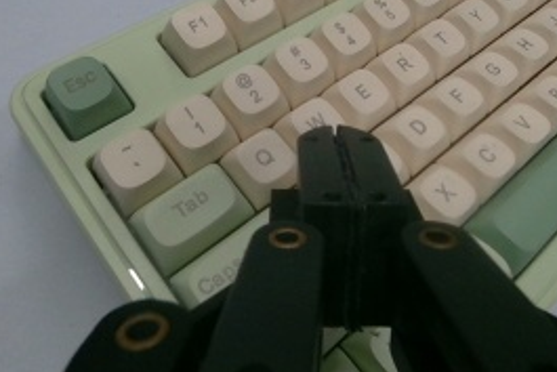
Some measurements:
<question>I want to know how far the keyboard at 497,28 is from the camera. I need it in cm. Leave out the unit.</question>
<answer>16.1</answer>
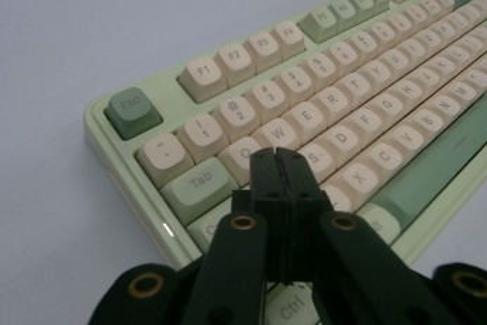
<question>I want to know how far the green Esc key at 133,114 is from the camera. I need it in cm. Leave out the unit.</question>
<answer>12.9</answer>
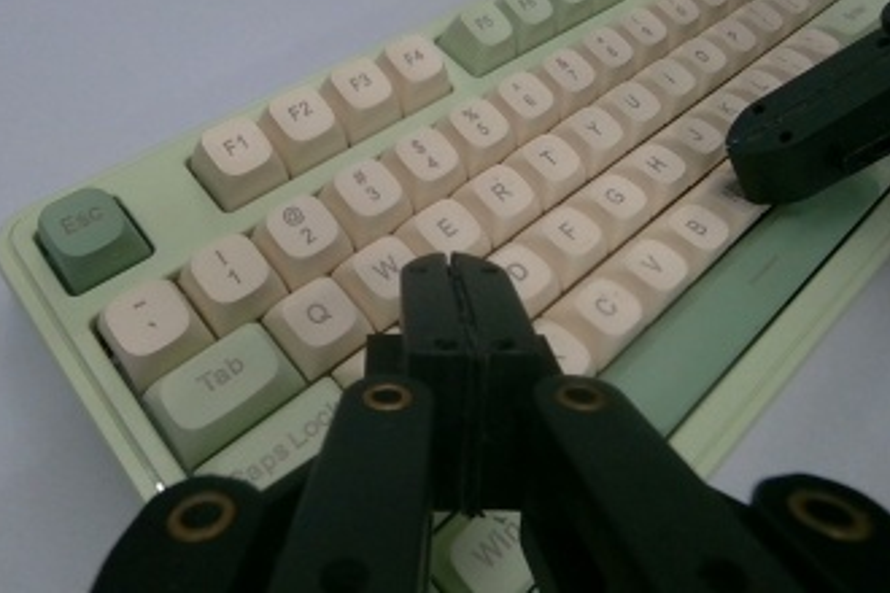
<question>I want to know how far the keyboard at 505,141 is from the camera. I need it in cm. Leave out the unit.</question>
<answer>15.6</answer>
